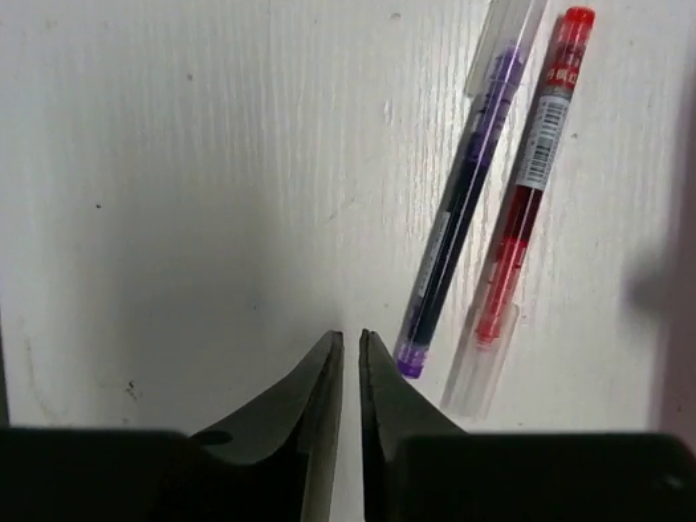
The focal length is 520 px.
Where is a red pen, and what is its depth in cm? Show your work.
Position in the image: (473, 378)
Edge pixels: (463, 413), (586, 8)
Apparent size = √((586 - 463)² + (413 - 8)²) = 423 px
Physical size ≈ 14.2 cm
Distance from the camera = focal length · physical size / apparent size = 520 · 14.2 / 423 = 17.5 cm
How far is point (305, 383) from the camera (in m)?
0.10
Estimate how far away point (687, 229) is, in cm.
18.3
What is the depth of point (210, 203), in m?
0.17
